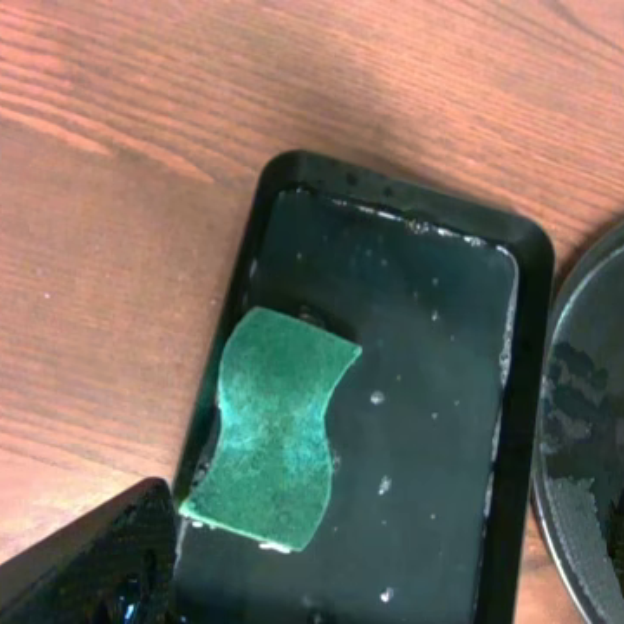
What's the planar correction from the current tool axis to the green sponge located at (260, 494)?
left by 6.7 centimeters, down by 13.7 centimeters
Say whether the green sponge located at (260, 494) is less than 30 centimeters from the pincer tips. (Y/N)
Y
